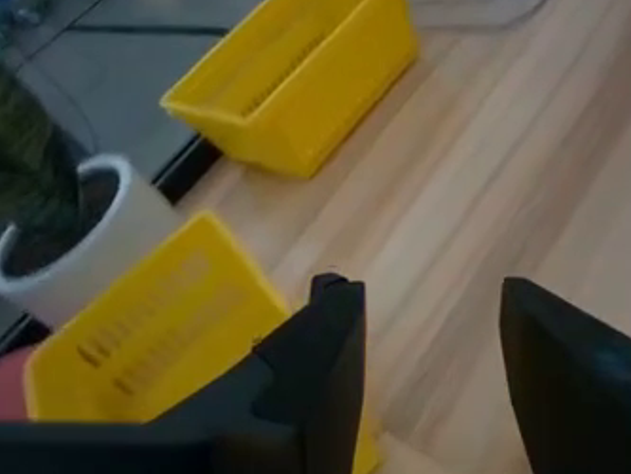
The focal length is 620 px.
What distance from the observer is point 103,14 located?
13.858 ft

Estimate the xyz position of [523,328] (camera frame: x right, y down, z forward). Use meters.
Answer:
(0.032, 0.014, 0.090)

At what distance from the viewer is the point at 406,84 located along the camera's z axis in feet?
1.33

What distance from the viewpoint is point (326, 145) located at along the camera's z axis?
1.274 ft

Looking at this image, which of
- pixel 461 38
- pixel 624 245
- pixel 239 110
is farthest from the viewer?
pixel 239 110

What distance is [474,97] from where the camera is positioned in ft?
1.18

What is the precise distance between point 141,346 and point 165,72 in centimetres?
283.4

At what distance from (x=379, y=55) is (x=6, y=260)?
0.823 feet

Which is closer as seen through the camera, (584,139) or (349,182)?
(584,139)

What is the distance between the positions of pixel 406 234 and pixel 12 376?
22.9cm

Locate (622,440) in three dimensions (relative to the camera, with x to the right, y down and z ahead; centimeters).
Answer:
(3.3, 2.2, 6.2)

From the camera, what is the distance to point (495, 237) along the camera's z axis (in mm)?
283

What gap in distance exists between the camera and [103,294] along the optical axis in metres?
0.31

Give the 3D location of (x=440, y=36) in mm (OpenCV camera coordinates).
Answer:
(89, -142, 423)

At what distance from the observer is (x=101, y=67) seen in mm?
3501

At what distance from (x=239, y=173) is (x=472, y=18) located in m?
0.20

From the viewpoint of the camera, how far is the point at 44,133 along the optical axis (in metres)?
0.32

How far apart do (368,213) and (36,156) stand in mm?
169

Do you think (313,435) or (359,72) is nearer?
(313,435)

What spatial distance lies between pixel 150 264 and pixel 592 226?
0.21m

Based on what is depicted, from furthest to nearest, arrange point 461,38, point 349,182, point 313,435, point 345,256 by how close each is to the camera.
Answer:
1. point 461,38
2. point 349,182
3. point 345,256
4. point 313,435

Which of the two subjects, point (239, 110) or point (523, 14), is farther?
point (239, 110)

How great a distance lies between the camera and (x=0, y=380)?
1.187 feet
